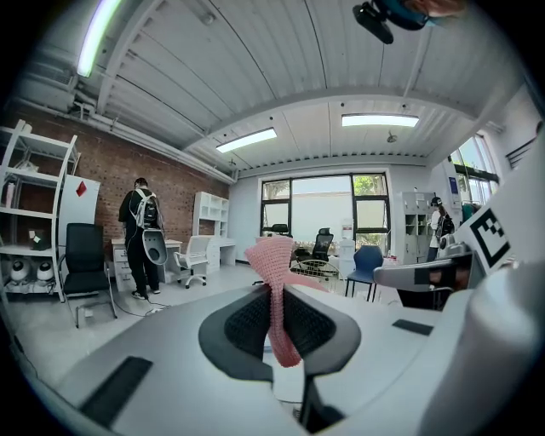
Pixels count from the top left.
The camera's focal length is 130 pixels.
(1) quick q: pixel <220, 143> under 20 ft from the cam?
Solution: yes
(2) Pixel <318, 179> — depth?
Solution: approx. 11.0 ft
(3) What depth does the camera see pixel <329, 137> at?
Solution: approx. 7.2 ft
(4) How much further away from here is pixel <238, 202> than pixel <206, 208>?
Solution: approx. 2.8 ft
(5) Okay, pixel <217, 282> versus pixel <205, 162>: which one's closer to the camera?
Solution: pixel <217, 282>
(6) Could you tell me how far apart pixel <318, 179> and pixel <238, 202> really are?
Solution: approx. 7.9 ft
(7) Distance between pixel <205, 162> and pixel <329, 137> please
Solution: approx. 10.7 ft
